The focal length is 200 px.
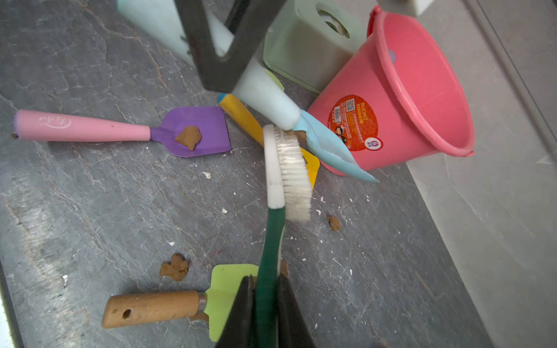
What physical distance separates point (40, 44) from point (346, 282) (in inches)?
20.13

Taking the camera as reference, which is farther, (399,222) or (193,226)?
(399,222)

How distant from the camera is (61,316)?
0.174 meters

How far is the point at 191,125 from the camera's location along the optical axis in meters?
0.269

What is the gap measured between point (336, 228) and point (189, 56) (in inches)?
13.19

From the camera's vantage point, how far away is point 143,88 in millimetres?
261

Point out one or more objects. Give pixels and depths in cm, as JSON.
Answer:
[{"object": "rough grey floor", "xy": [90, 195], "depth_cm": 20.5}, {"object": "sage-green rectangular box", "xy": [307, 50], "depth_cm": 34.5}, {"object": "dark green handle", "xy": [269, 261], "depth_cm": 8.6}, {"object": "wooden handle", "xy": [150, 306], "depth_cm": 17.9}, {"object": "round coral-pink plastic bucket", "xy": [361, 81], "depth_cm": 26.0}]

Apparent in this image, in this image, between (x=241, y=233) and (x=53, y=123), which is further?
(x=241, y=233)

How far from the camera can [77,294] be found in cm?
18.2

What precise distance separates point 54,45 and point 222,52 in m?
0.289

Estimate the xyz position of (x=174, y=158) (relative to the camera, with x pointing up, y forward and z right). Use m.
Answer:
(0.019, 0.255, -0.122)

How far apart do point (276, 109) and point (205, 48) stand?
0.160 ft

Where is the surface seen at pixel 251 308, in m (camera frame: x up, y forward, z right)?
(-0.046, 0.072, -0.006)

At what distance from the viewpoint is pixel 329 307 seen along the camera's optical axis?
303mm

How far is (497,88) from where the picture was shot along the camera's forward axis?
39.9 centimetres

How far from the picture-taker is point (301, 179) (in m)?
0.119

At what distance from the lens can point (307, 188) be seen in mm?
116

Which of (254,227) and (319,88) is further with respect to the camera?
(319,88)
